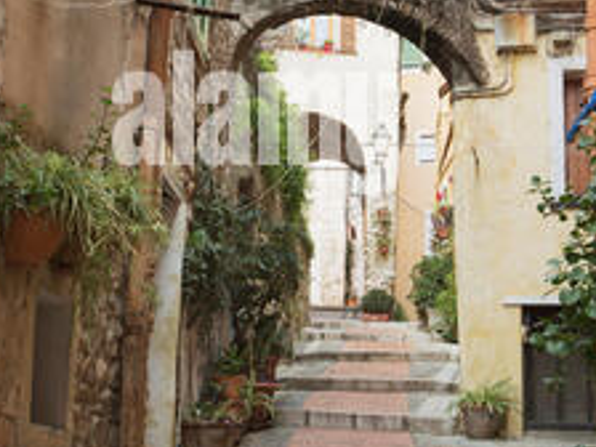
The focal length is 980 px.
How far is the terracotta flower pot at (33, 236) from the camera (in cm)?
390.2
